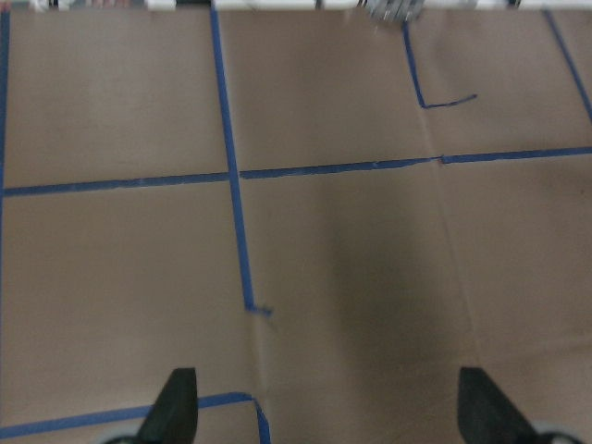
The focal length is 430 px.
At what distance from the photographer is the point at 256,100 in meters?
0.538

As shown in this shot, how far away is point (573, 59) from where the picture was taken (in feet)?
2.043

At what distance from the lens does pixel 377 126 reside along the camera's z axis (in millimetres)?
554

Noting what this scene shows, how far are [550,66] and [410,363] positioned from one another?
1.665 feet

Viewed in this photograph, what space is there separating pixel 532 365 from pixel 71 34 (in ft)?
2.194

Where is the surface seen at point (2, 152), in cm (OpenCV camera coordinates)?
(-31.8, -7.7, 45.9)

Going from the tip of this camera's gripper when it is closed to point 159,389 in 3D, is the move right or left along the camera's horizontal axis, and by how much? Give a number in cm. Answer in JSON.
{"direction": "left", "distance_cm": 14.2}

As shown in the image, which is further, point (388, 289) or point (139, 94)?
point (139, 94)

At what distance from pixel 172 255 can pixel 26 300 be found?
0.141 meters

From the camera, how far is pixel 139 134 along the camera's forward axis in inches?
19.45

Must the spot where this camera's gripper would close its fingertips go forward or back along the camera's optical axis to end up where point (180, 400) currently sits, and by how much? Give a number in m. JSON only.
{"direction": "back", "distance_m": 0.034}

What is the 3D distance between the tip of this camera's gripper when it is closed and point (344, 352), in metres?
0.292

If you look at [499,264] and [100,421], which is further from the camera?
[499,264]

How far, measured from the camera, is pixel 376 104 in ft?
1.860

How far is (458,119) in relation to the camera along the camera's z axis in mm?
581

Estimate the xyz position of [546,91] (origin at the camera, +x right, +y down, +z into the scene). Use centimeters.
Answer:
(36.2, -19.4, 62.5)

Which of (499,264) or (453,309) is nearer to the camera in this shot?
(453,309)

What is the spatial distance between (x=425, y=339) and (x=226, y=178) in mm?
283

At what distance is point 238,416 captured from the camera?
0.404 meters

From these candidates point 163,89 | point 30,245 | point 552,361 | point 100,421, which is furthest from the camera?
point 163,89

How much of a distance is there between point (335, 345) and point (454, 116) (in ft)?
1.154

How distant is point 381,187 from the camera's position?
52.1 centimetres

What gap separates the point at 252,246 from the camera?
1.529 feet

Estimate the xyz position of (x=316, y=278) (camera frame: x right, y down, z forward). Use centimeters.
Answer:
(2.0, 6.0, 46.4)

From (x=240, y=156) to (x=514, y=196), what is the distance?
0.351 m

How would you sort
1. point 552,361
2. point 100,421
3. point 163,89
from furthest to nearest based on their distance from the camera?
1. point 163,89
2. point 552,361
3. point 100,421

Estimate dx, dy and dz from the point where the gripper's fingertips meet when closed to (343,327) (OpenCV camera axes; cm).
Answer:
(3.5, 5.2, 28.9)
